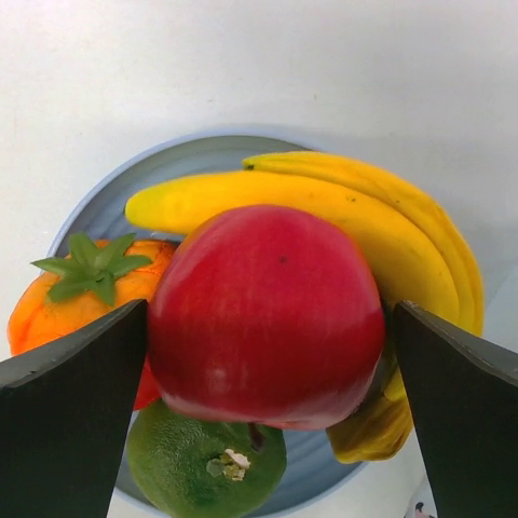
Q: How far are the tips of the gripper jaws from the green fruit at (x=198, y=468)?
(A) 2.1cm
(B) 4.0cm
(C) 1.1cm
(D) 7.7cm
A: (D) 7.7cm
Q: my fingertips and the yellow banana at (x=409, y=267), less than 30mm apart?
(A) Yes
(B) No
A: (B) No
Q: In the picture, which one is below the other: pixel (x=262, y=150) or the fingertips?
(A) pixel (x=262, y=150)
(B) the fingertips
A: (B) the fingertips
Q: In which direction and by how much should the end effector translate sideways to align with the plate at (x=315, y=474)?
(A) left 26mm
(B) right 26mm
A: (B) right 26mm
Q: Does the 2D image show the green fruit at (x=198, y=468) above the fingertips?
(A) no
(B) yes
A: (A) no
